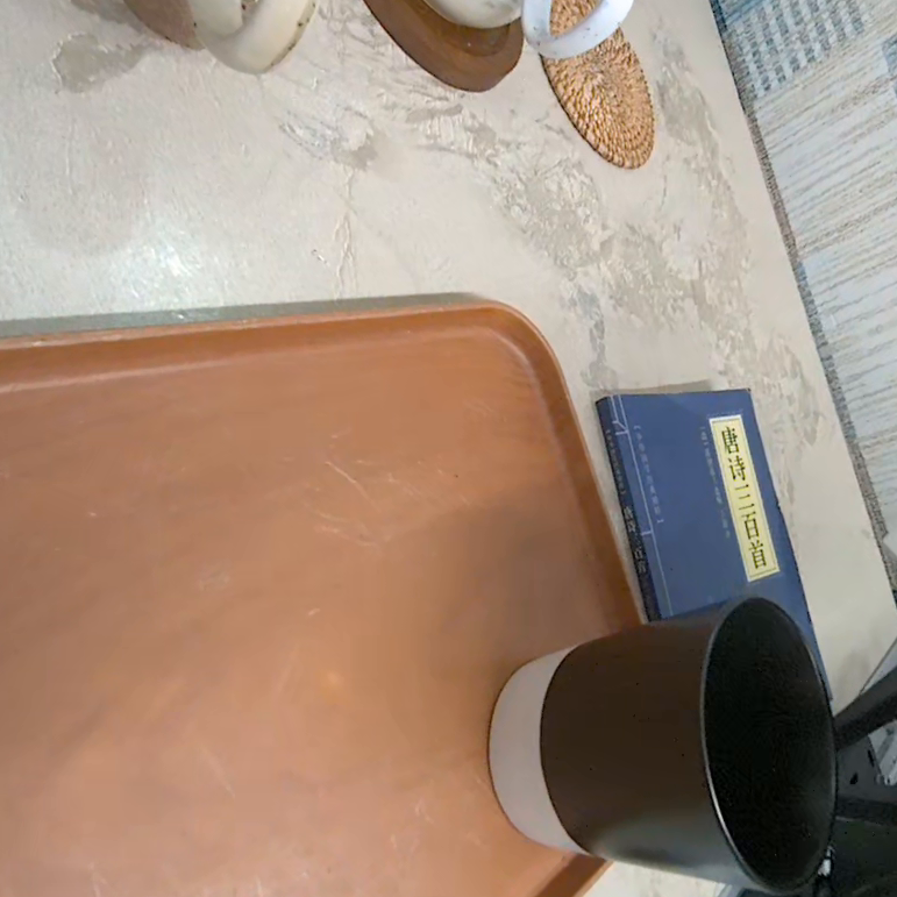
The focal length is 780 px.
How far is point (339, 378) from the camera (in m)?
0.281
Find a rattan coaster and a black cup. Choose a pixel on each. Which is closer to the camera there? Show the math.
Rattan coaster: pixel (599, 83), depth ≈ 46.4 cm
Black cup: pixel (661, 738), depth ≈ 23.2 cm
Comparison: 23.2 < 46.4
Closer: black cup
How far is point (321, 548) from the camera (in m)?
0.262
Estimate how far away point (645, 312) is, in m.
0.457
